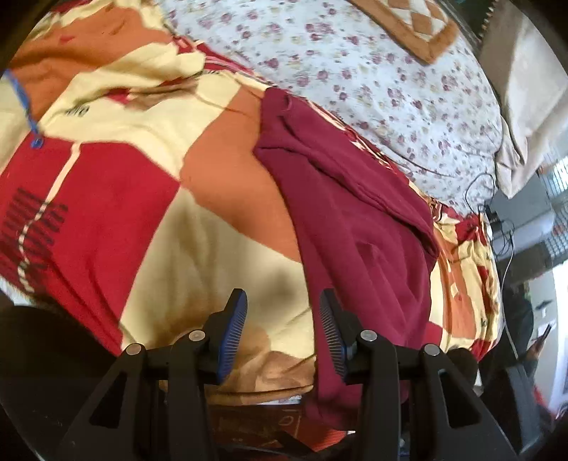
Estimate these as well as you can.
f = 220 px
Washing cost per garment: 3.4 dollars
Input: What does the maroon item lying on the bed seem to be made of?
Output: It seems to be made of soft fabric.
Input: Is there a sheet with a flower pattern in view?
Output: Yes, there is.
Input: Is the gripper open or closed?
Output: The gripper is open, with its fingers spread apart.
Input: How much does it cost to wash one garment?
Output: It costs 3.4 dollars to wash one garment.
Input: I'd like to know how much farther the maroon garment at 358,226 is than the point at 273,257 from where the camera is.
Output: 0.059 m.
